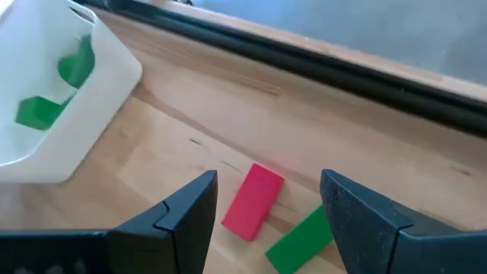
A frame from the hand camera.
- How much should the hand move in the plane normal to the approach direction to point right at the red block seen at (257, 193)? Roughly is fine.
- 0 centimeters left, 7 centimeters down.
- Which way to the white bin seen at (42, 30) from the tool tip, left or right?
- Left.
- Report the depth value at the white bin seen at (42, 30). Roughly is fine.
- Around 31 centimeters.
- what correction lines the end effector up with the green block seen at (310, 236)? horizontal and vertical
Roughly is fine.
- 4 centimeters right, 9 centimeters down.
- Estimate the camera's range to the green block seen at (310, 236). Roughly is fine.
- Around 19 centimeters.
- How far past the fingertips, in the pointing direction, is the red block seen at (257, 193)? Roughly is fine.
- Around 9 centimeters.
